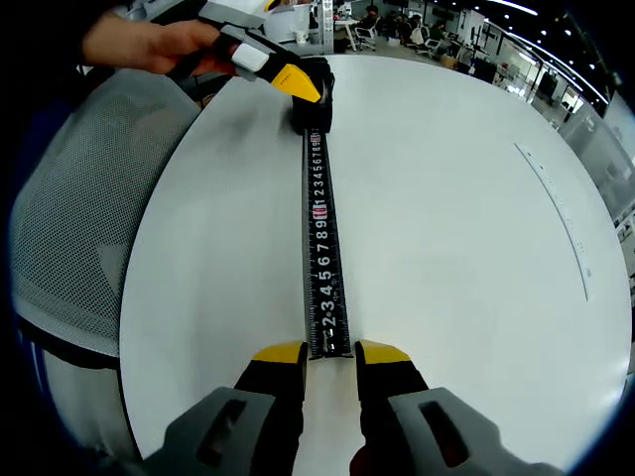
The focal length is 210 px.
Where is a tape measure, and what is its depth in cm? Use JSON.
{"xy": [329, 339], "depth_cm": 11.4}
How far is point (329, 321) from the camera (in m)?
0.120
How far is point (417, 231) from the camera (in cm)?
16.3
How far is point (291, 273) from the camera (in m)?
0.152
